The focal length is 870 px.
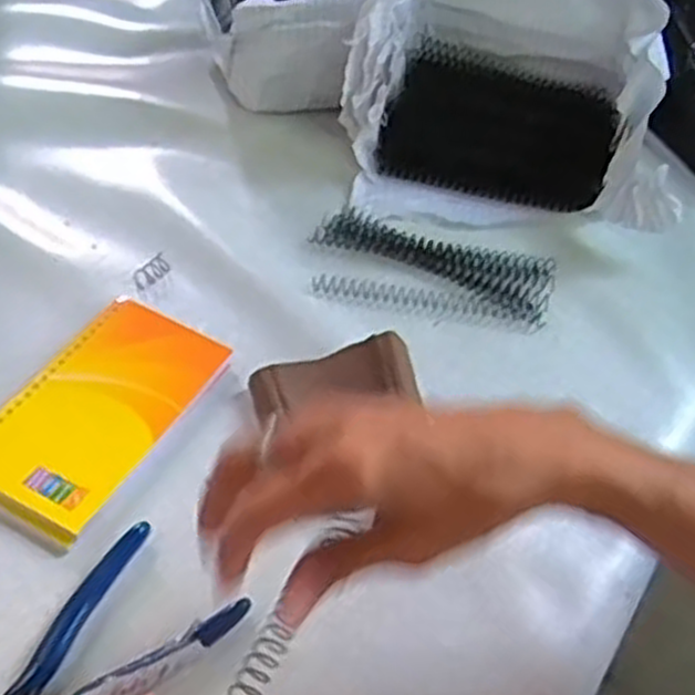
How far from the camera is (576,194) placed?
2.010 ft

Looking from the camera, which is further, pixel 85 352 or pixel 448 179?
pixel 448 179

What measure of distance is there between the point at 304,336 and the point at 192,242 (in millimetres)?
104

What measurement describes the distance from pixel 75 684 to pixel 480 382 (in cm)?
26.8

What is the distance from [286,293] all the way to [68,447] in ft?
0.53

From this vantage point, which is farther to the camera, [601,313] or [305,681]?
[601,313]

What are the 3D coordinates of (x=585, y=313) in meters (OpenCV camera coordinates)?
(0.158, -0.023, 0.567)

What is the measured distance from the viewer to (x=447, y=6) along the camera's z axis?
2.042ft

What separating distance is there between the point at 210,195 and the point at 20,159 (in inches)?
5.36

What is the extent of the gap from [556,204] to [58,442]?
1.196ft

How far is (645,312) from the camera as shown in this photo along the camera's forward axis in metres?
0.57

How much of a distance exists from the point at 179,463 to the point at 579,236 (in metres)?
0.32

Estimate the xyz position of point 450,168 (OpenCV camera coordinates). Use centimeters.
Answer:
(7.7, -13.4, 63.7)

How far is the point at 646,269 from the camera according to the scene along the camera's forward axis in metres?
0.59

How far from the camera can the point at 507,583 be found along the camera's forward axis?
449 millimetres

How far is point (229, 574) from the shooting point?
0.36m

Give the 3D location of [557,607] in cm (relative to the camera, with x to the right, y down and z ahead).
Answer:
(10.6, 13.0, 44.6)

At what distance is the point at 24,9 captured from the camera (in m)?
0.76

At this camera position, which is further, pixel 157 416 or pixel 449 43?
pixel 449 43

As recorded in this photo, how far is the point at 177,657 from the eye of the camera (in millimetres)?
414

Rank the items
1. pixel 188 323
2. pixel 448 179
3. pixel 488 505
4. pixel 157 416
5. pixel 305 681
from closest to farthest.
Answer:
1. pixel 488 505
2. pixel 305 681
3. pixel 157 416
4. pixel 188 323
5. pixel 448 179

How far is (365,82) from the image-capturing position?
587 millimetres

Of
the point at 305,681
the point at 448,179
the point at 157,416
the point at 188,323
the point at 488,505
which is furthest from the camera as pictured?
the point at 448,179
